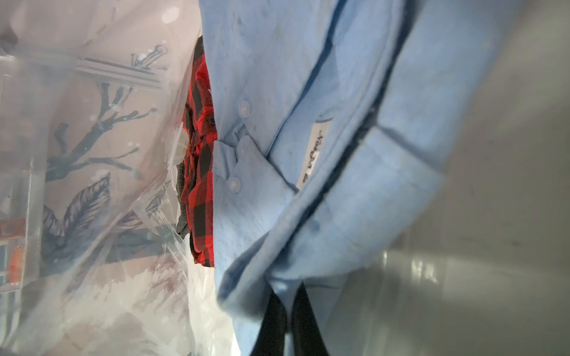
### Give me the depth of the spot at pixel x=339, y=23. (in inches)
I'd estimate 2.8 inches.

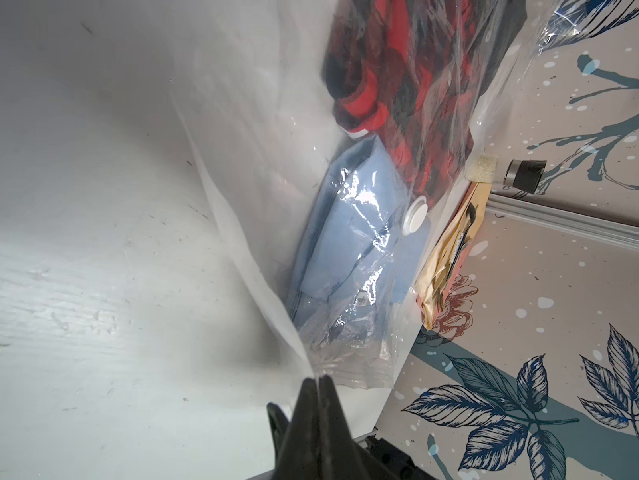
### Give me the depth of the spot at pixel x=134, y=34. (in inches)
I'd estimate 4.5 inches.

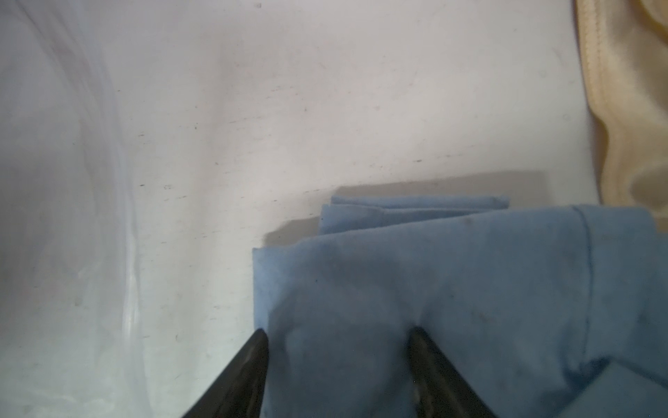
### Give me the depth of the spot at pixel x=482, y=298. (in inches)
I'd estimate 3.4 inches.

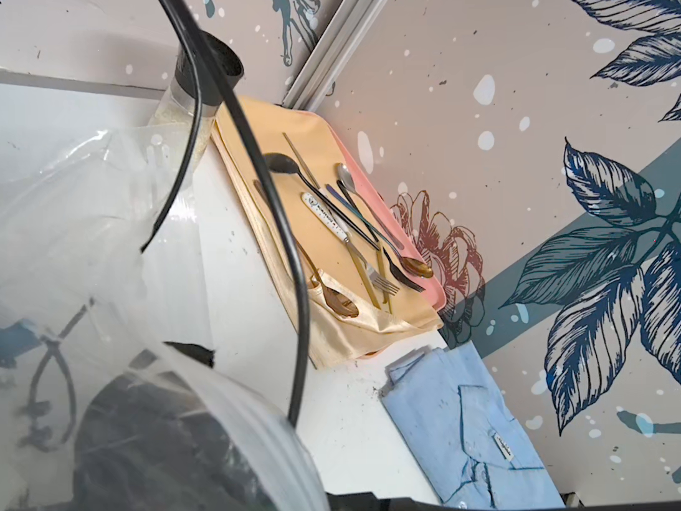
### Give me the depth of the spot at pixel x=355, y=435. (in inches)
I'd estimate 16.6 inches.

